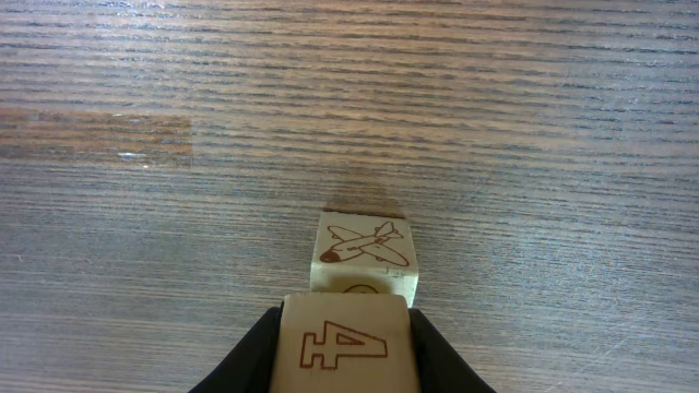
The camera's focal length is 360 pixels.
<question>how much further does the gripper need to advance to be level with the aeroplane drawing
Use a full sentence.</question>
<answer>The fingertips would come level with the aeroplane drawing after a forward move of 19 mm.</answer>
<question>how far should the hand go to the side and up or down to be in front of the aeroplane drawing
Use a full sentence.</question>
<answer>The alignment correction needed for the aeroplane drawing in the gripper's own frame is 4 mm to the right and 14 mm up.</answer>
